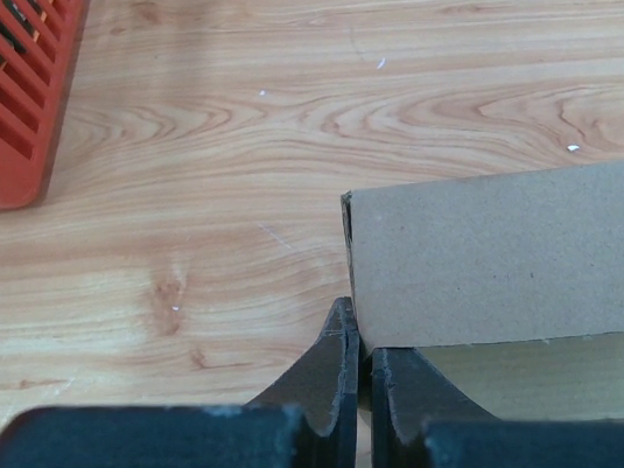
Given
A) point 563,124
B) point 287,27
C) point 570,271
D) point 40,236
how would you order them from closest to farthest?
point 570,271
point 563,124
point 40,236
point 287,27

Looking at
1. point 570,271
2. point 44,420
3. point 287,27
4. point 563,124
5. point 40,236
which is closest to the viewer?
point 44,420

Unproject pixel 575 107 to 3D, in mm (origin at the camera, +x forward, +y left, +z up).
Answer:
(235, -129, 62)

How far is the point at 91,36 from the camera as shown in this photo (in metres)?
0.309

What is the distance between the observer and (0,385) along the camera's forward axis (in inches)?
8.96

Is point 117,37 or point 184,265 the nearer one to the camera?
point 184,265

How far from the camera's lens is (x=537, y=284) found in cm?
10.5

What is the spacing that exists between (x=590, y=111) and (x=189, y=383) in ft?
0.730

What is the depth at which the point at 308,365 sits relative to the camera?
0.095 m

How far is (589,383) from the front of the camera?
18.3 centimetres

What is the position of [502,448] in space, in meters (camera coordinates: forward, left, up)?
(0.030, -0.012, -0.014)

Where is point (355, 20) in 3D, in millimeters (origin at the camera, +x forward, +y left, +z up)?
(281, -25, 118)

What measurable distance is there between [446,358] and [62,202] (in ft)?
0.651

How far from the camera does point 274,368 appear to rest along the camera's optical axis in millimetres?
209

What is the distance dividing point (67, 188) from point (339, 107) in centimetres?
14.2

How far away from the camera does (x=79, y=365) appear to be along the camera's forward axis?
0.225 metres

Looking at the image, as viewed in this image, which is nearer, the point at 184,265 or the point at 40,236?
the point at 184,265

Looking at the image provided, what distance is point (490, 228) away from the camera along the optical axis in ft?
0.382

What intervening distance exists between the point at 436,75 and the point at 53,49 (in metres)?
0.195

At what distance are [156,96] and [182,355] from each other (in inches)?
5.59

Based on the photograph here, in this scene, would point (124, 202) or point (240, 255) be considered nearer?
point (240, 255)

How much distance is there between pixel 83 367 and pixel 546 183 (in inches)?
7.85

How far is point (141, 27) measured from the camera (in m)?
0.306
